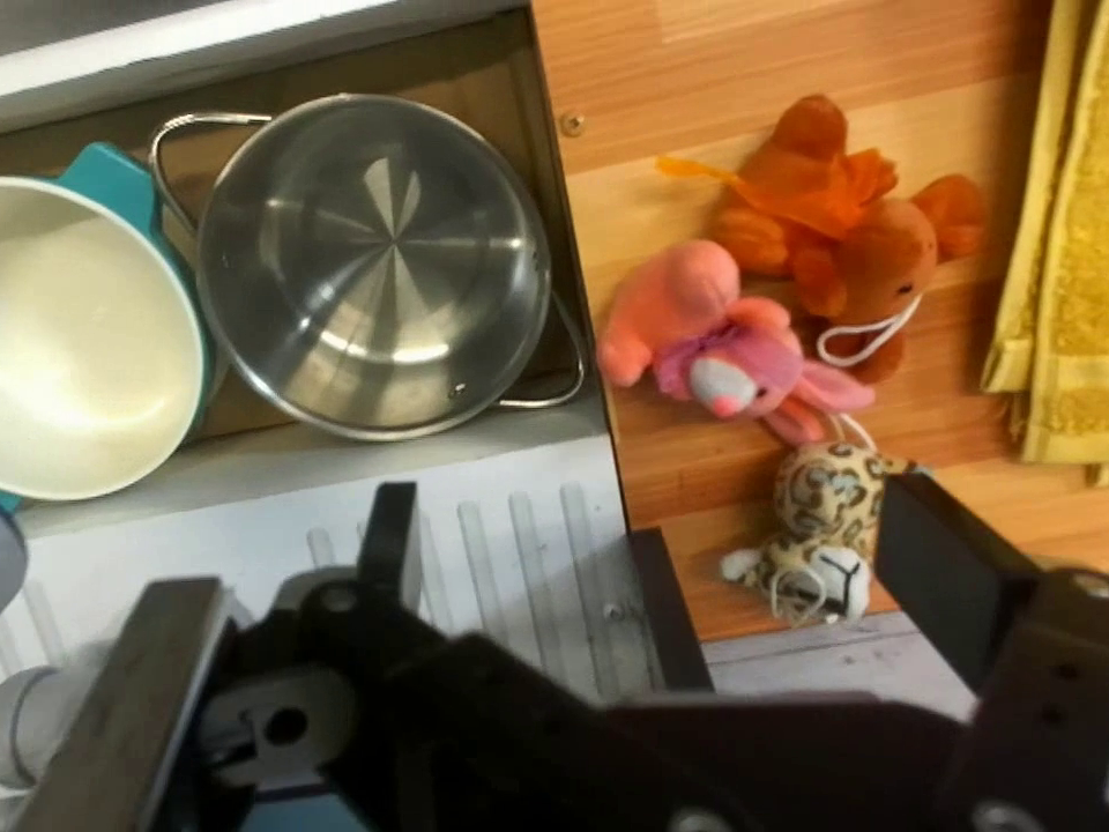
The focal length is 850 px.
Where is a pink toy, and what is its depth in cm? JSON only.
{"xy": [716, 342], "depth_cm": 24.7}
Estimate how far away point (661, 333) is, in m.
0.251
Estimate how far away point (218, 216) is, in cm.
30.7
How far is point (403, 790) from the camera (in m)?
0.097
